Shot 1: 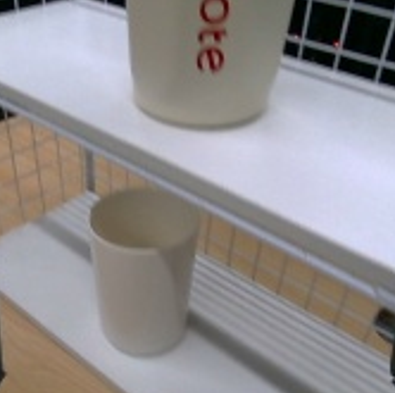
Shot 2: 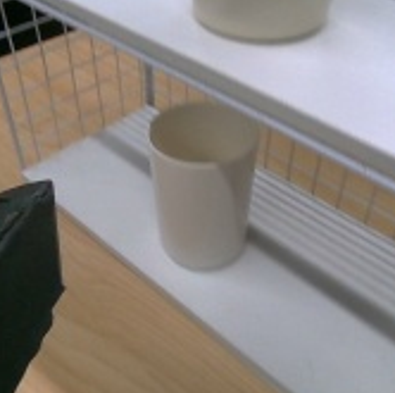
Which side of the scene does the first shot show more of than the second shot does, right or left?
right
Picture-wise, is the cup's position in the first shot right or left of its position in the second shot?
left
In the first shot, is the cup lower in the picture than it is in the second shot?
yes
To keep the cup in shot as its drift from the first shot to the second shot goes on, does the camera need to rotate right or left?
right
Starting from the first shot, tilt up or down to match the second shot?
down
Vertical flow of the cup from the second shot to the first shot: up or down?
down
